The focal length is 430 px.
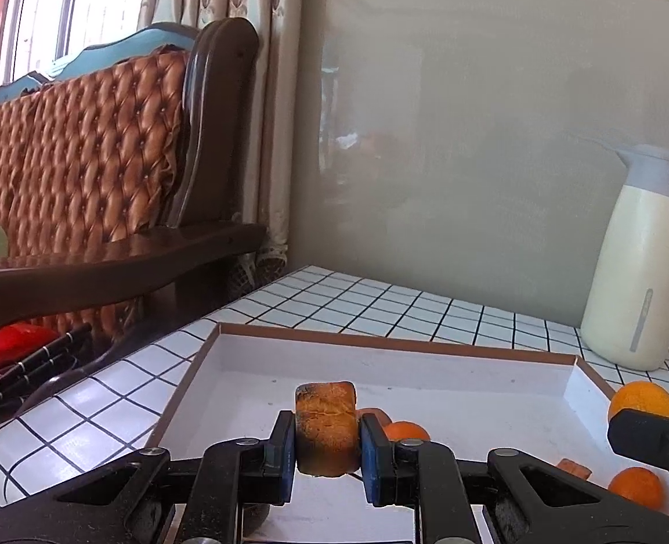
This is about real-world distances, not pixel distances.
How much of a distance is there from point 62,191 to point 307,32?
507 millimetres

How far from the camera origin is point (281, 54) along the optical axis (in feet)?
2.101

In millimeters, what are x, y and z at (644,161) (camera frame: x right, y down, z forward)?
(367, -142, 409)

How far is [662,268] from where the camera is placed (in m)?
0.403

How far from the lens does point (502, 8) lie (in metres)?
0.537

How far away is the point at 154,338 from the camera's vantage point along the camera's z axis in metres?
0.562

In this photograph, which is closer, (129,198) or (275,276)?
(129,198)

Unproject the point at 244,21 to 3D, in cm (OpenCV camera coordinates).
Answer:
(-13.8, -40.0, 59.6)

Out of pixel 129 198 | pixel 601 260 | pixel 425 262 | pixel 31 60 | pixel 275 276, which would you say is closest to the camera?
pixel 601 260

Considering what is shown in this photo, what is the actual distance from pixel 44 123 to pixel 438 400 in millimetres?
894

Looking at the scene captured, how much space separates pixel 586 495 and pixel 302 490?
0.204m

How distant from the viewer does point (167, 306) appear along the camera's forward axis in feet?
1.853

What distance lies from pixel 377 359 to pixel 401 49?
1.645 ft

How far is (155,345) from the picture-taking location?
0.394 m

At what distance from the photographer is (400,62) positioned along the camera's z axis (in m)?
0.621

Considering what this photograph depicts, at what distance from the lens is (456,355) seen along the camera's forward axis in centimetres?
35.7

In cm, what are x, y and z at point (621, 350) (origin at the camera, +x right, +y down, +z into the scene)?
(34.8, 8.5, 43.7)

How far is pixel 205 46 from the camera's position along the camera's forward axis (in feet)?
1.824

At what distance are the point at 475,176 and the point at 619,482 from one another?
0.489 m

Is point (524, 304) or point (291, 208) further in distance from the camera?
point (291, 208)

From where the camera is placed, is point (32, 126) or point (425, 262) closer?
point (425, 262)

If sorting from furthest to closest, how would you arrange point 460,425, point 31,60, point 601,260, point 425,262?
point 31,60
point 425,262
point 601,260
point 460,425

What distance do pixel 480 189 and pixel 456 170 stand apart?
4.5 centimetres
